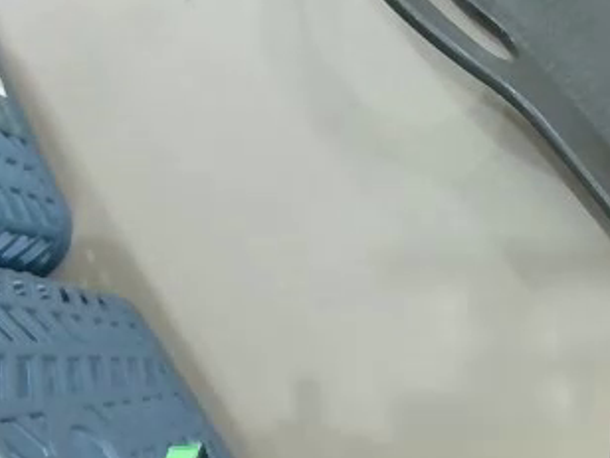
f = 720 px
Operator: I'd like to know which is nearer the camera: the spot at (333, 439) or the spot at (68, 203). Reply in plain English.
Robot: The spot at (333, 439) is nearer.
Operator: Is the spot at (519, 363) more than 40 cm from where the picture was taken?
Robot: No
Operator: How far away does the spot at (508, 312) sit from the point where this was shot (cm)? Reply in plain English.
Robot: The spot at (508, 312) sits about 23.6 cm away.
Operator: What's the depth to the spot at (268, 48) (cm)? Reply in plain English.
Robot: Somewhere near 27.3 cm.
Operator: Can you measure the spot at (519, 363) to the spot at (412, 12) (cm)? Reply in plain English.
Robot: Estimated: 12.1 cm.
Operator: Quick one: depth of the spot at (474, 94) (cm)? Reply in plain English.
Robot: The camera is 24.8 cm from the spot at (474, 94).
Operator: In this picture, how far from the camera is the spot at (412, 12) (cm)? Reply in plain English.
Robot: Close to 21.8 cm.
